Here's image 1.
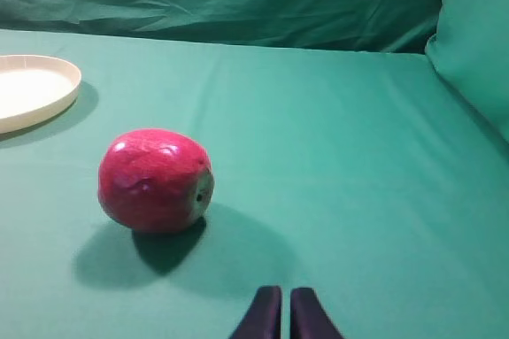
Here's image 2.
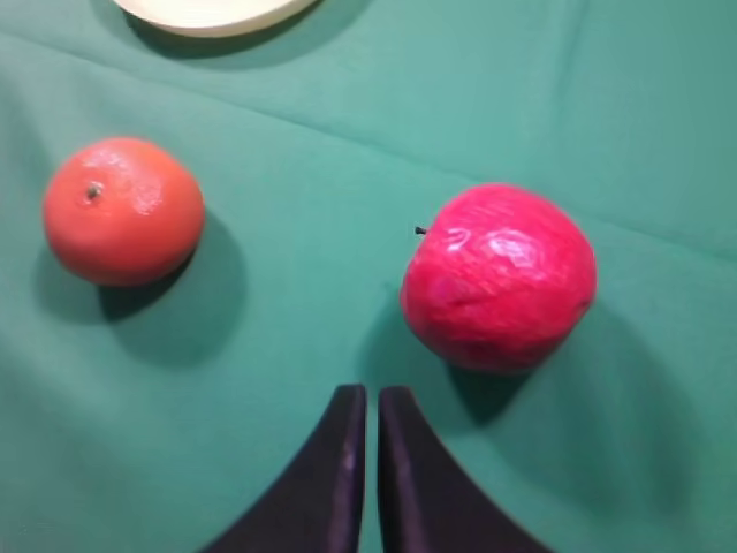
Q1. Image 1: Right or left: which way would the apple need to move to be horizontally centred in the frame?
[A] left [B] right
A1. [B]

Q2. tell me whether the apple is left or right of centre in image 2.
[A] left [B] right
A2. [B]

